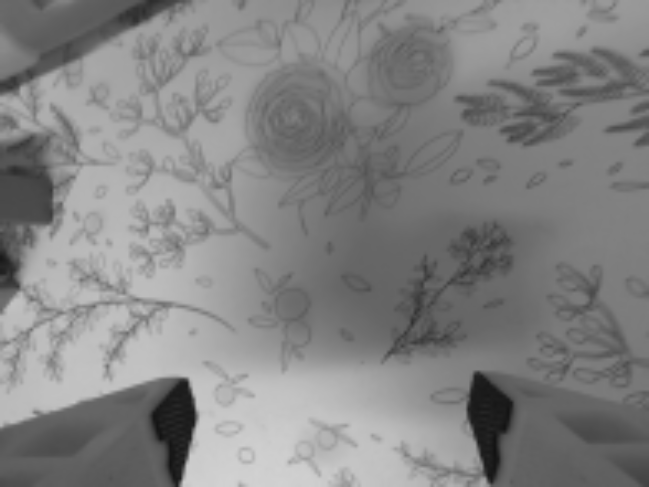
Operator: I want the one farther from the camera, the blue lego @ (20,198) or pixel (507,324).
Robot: blue lego @ (20,198)
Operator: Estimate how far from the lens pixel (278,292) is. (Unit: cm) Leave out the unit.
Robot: 13.9
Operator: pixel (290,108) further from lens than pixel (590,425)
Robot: yes
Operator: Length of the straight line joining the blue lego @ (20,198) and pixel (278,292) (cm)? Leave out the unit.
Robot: 11.4
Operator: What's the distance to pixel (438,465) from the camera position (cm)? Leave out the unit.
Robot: 12.1
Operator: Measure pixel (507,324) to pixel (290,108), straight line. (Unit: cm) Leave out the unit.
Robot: 10.0
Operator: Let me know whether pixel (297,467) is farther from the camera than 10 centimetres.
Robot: yes
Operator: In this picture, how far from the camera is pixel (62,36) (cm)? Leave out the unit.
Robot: 13.0
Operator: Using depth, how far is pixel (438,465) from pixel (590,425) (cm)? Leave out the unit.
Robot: 6.3
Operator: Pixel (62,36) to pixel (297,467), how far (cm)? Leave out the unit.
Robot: 16.5
